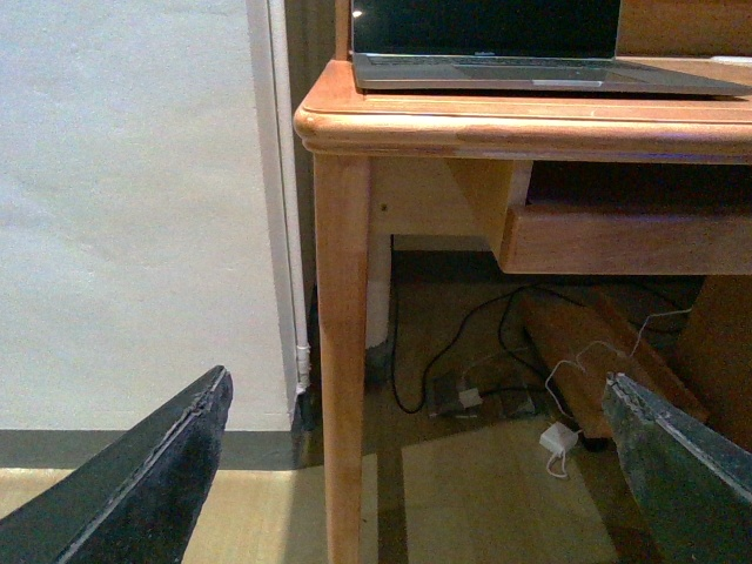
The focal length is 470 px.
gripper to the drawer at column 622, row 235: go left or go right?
right

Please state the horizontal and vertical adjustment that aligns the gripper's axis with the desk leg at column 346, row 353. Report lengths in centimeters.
left 3 centimeters / down 18 centimeters

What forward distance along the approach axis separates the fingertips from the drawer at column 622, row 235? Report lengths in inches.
9 inches

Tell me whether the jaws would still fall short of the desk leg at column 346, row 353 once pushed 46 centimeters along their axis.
no

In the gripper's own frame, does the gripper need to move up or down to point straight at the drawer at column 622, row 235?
down

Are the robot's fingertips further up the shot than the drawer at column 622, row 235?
no

